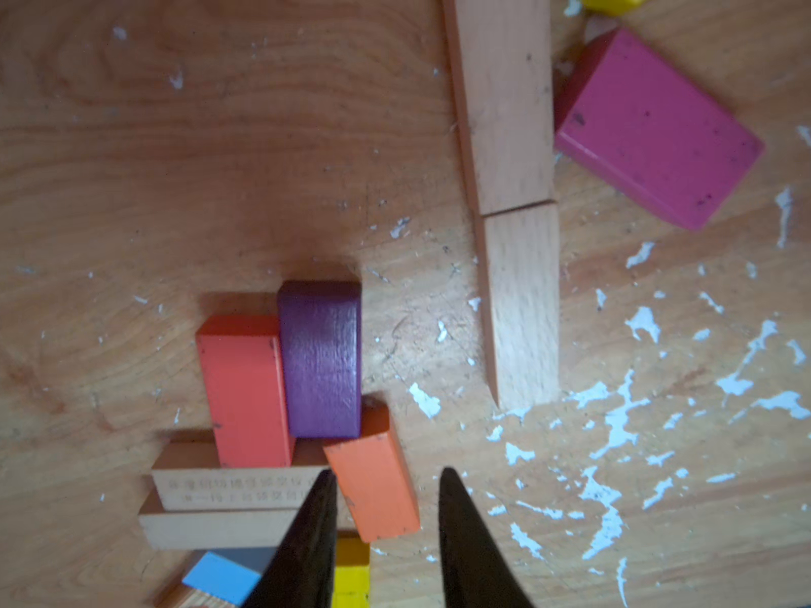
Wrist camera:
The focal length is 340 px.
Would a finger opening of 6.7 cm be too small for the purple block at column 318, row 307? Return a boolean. false
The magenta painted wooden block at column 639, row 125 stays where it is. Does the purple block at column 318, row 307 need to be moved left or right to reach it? right
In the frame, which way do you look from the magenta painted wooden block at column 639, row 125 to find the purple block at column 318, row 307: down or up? down
